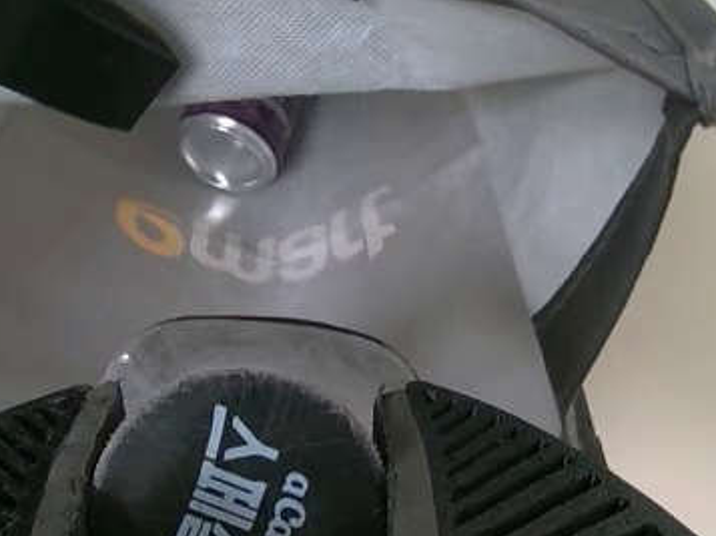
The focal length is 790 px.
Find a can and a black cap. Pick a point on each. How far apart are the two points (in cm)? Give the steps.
Can: at (229, 147), depth ≈ 40.0 cm
Black cap: at (235, 520), depth ≈ 9.5 cm
Difference in the image plane ≈ 12.7 cm
Depth difference = 40.0 - 9.5 = 30.5 cm
Straight-line distance = sqrt(difference in the image plane^2 + depth difference^2) = sqrt(12.7^2 + 30.5^2) = 33.0 cm
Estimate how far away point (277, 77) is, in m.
0.197
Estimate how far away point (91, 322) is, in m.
0.323
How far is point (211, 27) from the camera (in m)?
0.189
